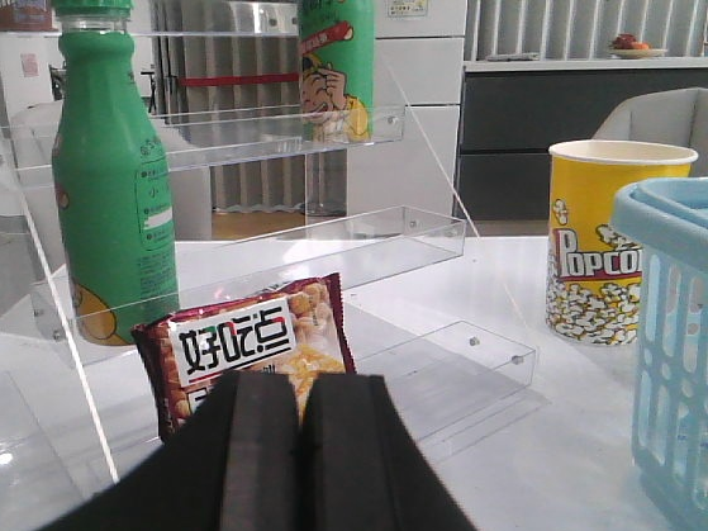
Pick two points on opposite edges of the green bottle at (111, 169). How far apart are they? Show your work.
Actual size: about 6.3 cm
Endpoints: (53, 177), (166, 162)
Size in pixels = sqrt((166 - 53)^2 + (177 - 162)^2) = 114 px
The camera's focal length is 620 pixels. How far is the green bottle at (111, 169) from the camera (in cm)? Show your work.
Depth = focal length * actual size / size in pixels = 620 * 6.3 / 114 = 34.3 cm
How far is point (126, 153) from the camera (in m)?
0.349
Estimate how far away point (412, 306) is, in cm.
69.3
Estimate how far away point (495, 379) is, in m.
0.536
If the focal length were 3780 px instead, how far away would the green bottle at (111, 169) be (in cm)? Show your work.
Depth = focal length * actual size / size in pixels = 3780 * 6.3 / 114 = 208.9 cm
